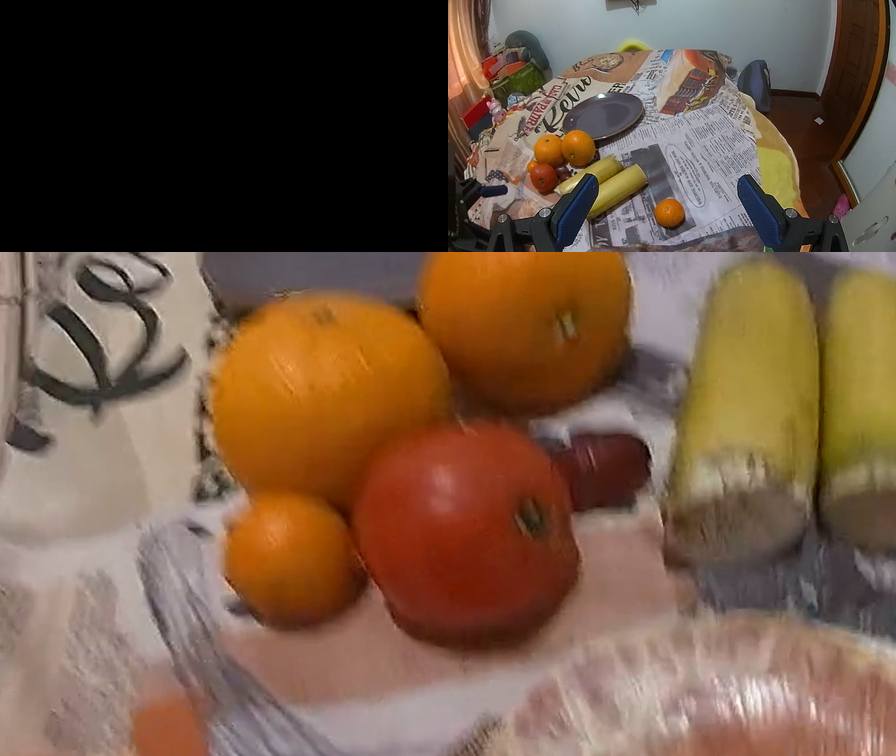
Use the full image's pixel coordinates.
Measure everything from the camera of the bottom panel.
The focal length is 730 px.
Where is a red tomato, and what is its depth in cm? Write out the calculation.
Position in the image: (468, 531)
Endpoints: (360, 553), (572, 520)
Size in pixels = √((572 − 360)² + (553 − 520)²) = 215 px
Real size ≈ 4.7 cm
Distance = focal length × real size / size in pixels = 730 × 4.7 / 215 = 16.0 cm
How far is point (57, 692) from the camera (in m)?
0.163
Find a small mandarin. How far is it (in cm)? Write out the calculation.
Position in the image: (291, 557)
Endpoints: (272, 494), (309, 627)
Size in pixels = √((309 − 272)² + (627 − 494)²) = 138 px
Real size ≈ 3.4 cm
Distance = focal length × real size / size in pixels = 730 × 3.4 / 138 = 18.0 cm
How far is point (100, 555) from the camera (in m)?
0.200
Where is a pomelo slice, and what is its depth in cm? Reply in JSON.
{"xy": [756, 738], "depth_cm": 12.5}
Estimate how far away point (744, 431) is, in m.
0.160
